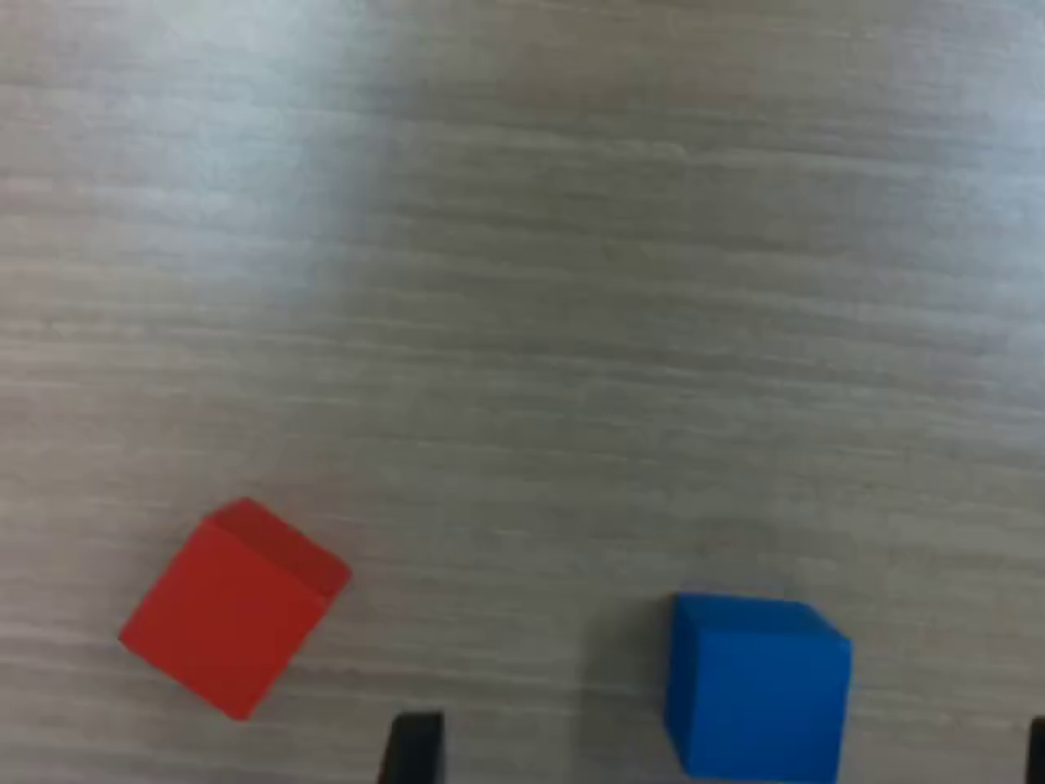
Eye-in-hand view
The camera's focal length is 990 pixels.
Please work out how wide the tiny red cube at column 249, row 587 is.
roughly 2.5 centimeters
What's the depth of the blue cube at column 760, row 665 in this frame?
roughly 16.8 centimeters
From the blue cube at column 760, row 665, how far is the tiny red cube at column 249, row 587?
roughly 8.6 centimeters
